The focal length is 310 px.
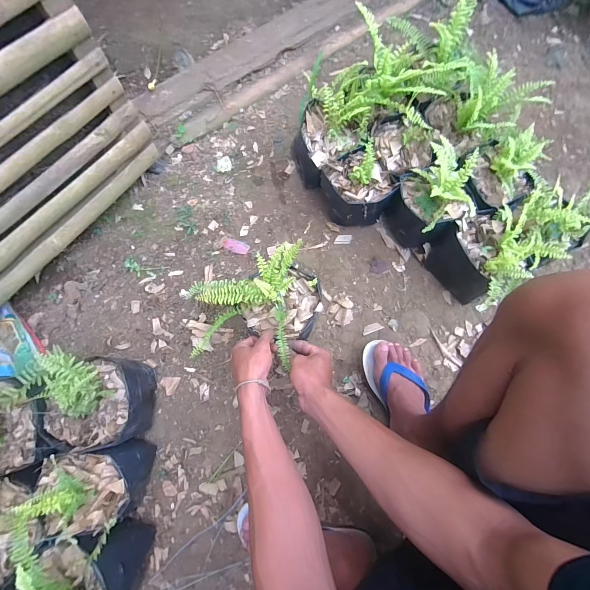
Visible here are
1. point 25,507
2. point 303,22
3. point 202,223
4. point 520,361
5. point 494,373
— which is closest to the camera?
point 520,361

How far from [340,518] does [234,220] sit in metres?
0.698

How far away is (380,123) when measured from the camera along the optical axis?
0.721 m

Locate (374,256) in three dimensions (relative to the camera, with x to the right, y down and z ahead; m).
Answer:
(0.194, -0.094, 0.746)

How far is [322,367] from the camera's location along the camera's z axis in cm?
49.0

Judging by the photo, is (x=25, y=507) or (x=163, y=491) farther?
(x=163, y=491)

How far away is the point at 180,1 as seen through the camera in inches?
38.70

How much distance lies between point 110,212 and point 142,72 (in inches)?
17.94

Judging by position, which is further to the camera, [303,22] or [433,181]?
[303,22]

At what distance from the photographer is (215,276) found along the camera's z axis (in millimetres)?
731

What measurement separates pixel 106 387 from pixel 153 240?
0.385m

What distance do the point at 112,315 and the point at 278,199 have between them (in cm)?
48.6

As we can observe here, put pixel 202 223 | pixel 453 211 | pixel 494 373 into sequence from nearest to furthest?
pixel 494 373 < pixel 453 211 < pixel 202 223

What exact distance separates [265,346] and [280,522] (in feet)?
0.793

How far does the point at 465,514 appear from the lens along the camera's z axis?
298 millimetres

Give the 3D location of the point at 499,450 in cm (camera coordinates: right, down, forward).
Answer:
(20.4, 15.5, 30.5)

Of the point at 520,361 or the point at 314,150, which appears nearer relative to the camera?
the point at 520,361

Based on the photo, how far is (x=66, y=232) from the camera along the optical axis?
2.226 ft

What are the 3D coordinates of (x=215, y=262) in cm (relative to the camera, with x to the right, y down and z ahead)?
(-19.4, -7.8, 74.4)

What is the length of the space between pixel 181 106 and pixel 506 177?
81.9cm

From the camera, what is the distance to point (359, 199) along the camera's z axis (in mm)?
672

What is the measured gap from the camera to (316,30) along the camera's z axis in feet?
2.923

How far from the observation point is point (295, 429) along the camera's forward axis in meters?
0.641
